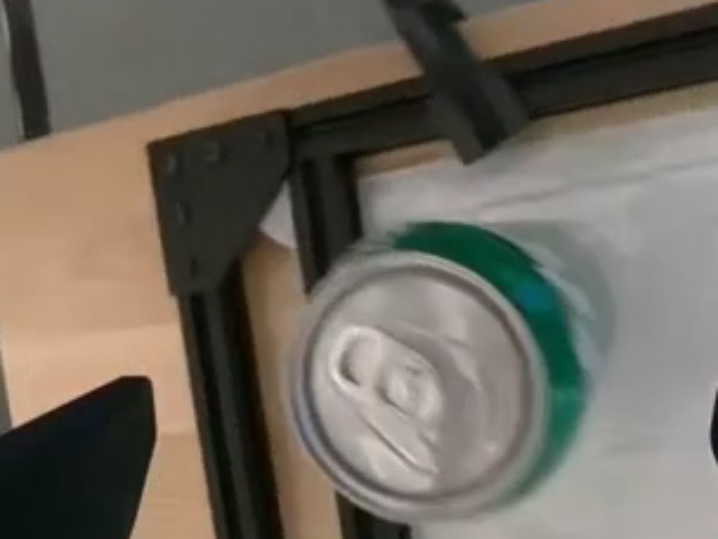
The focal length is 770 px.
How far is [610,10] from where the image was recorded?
0.793 ft

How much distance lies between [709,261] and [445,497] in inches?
5.45

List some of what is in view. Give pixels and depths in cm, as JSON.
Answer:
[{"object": "green can", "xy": [438, 377], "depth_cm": 14.0}]

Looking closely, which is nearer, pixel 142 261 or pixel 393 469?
pixel 393 469

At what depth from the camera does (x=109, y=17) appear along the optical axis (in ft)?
4.098

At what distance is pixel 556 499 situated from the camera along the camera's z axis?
0.259 m

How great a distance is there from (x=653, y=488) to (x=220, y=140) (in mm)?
186

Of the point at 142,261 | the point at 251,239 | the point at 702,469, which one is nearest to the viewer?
the point at 702,469

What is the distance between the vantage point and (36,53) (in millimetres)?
1313

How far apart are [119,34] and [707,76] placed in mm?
1180

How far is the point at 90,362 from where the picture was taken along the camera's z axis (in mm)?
314

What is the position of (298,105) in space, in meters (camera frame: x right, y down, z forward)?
(-0.022, -0.059, 0.277)

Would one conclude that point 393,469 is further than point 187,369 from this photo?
No

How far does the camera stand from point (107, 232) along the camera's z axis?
308 mm

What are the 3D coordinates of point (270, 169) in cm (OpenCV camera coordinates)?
(-3.1, -3.5, 26.6)

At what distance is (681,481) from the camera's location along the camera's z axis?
24.4 centimetres

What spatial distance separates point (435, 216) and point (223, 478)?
12.6 centimetres

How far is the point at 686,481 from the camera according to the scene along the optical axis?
0.244 m
